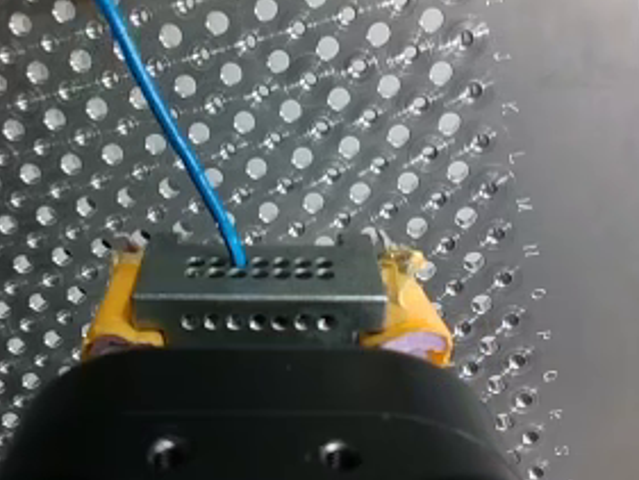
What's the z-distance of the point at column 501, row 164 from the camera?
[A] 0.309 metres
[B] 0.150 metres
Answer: A
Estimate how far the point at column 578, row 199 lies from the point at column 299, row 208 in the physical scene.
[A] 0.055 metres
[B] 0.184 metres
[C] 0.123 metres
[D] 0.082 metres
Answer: C
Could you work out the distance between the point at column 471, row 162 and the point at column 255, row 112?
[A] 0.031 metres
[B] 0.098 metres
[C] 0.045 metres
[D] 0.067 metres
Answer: B
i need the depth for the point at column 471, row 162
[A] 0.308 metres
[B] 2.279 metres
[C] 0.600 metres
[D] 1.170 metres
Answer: A
